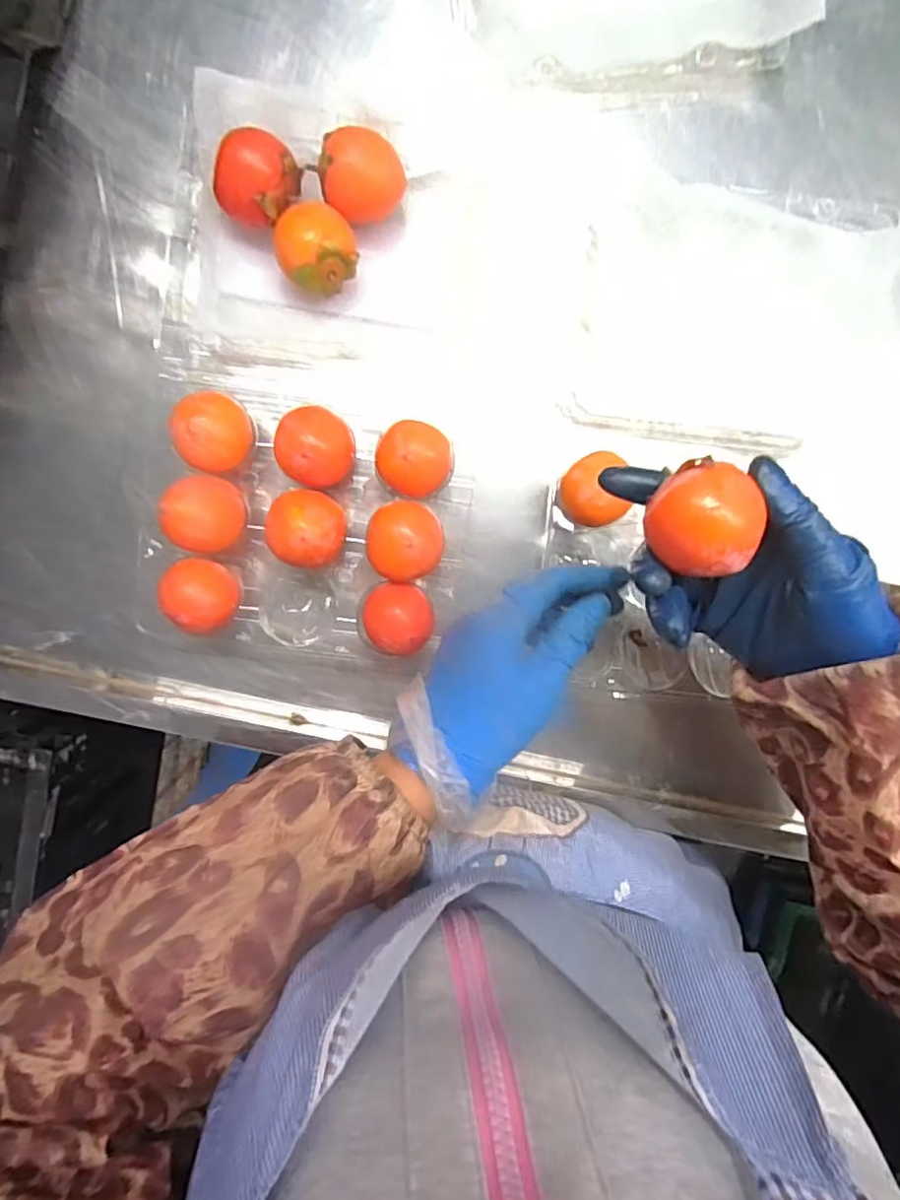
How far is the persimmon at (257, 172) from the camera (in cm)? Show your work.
Edges: (257, 127), (257, 230)
True size ≈ 5.8 cm
Apparent size = 230 - 127 = 103 px
Focal length ≈ 620 px
Depth = focal length × true size / apparent size = 620 × 5.8 / 103 = 34.9 cm
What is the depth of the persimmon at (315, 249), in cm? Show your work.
Edges: (315, 201), (315, 296)
True size ≈ 5.5 cm
Apparent size = 296 - 201 = 95 px
Depth = focal length × true size / apparent size = 620 × 5.5 / 95 = 35.9 cm
